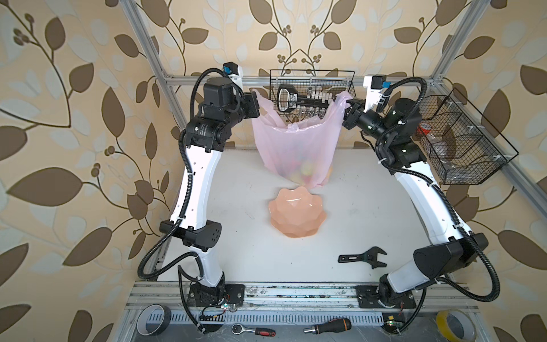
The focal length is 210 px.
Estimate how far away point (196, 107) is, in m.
1.060
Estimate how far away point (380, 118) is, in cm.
55.8
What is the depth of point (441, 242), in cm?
43.3
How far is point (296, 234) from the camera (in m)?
0.859
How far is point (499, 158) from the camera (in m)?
0.629
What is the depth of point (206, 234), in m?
0.482
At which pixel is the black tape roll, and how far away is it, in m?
(151, 319), 0.715 m
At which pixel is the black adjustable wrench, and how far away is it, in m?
(371, 255), 0.837 m
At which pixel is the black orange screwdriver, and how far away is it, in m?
(336, 324), 0.690 m
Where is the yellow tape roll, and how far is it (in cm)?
(453, 324), 70.4 cm
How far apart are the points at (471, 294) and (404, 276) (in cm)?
17.3
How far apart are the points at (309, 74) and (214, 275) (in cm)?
85.9
